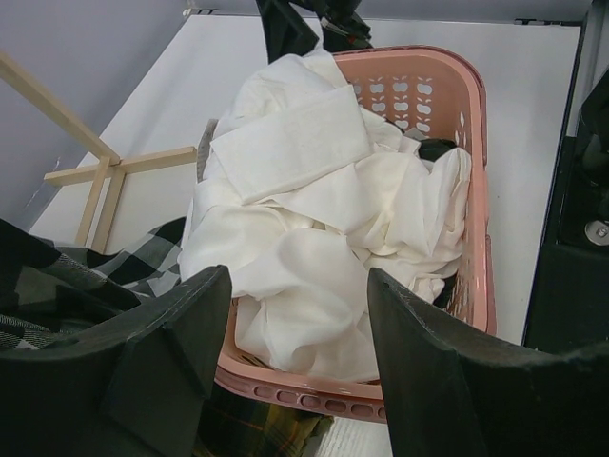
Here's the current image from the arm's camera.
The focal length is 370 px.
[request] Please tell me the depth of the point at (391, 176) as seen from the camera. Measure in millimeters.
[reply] 296 millimeters
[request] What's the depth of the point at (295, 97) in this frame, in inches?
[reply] 12 inches
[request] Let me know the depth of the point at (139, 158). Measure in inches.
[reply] 23 inches
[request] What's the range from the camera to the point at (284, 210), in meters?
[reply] 0.28 meters
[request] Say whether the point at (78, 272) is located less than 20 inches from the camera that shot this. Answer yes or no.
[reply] Yes
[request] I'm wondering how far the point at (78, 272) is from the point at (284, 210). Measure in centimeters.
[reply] 14 centimeters
